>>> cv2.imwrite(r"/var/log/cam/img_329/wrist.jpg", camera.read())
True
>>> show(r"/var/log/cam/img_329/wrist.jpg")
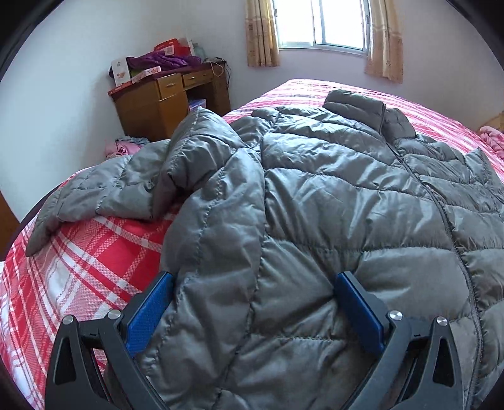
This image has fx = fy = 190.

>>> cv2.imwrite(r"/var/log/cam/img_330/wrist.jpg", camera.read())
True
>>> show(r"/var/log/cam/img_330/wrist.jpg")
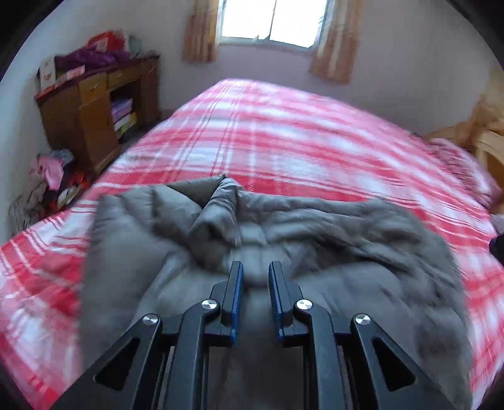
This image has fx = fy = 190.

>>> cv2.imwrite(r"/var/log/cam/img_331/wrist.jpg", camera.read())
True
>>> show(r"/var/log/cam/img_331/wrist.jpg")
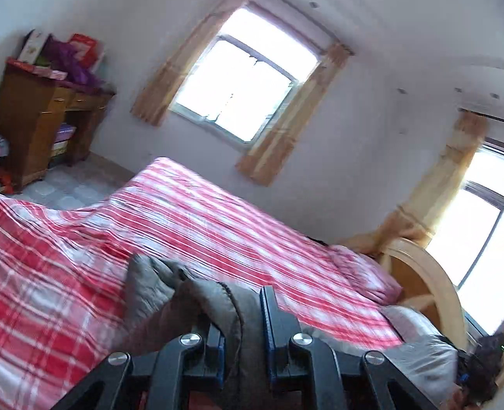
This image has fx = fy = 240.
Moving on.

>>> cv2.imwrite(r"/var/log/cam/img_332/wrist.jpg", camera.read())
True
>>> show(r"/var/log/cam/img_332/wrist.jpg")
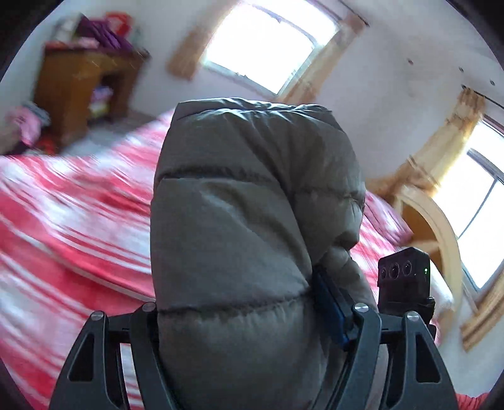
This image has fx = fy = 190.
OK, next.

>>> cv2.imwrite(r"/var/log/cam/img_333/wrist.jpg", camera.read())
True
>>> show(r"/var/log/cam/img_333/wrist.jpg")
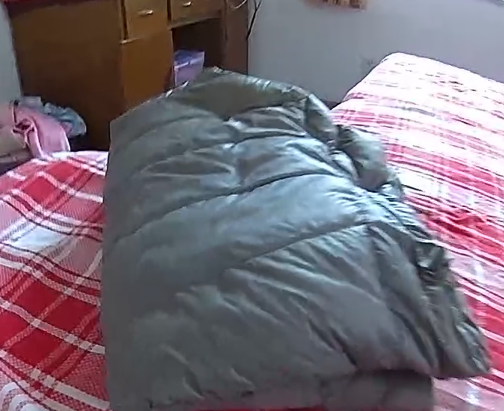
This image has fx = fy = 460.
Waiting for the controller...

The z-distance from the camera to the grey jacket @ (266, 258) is 8.9 inches.
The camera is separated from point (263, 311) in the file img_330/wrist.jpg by 4.4 inches.
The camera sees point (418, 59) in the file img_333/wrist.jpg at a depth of 56.0 inches.
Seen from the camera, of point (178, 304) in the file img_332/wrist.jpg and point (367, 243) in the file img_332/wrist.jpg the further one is point (367, 243) in the file img_332/wrist.jpg.
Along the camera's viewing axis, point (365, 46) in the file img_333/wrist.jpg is 90.0 inches out.
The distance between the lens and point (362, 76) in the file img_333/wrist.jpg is 93.0 inches.
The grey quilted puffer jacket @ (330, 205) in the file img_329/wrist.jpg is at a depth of 4.8 inches.
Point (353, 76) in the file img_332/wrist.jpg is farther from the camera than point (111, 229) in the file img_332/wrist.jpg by 55.4 inches.
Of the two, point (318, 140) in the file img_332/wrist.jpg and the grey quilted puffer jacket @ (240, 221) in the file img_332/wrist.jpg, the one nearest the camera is the grey quilted puffer jacket @ (240, 221) in the file img_332/wrist.jpg.
